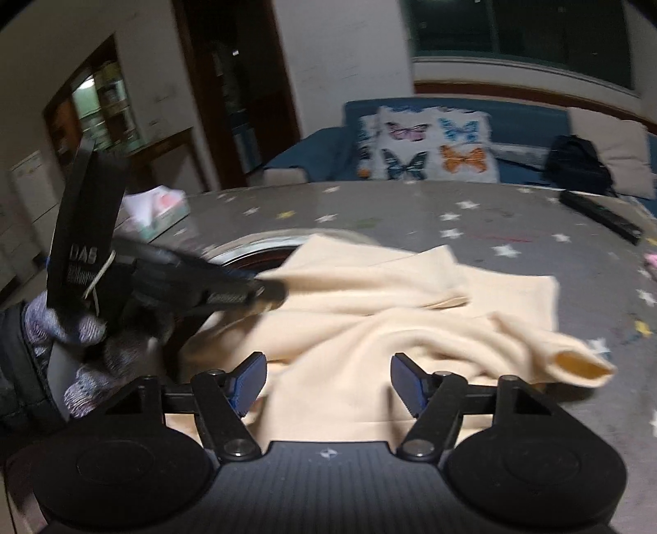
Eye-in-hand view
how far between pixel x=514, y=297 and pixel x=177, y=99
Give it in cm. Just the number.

275.6

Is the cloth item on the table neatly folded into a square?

No, it's crumpled.

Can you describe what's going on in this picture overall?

A crumpled cream cloth item lies on a grey table decorated with small stars, with a black gripper in the foreground. At the left, a gloved hand is near another black device. Behind the table there is a blue sofa with butterfly-patterned pillows, below a dark window.

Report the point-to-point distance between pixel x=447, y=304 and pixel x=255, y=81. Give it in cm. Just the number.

273.2

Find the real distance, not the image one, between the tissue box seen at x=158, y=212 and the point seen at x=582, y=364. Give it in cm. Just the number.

64.4

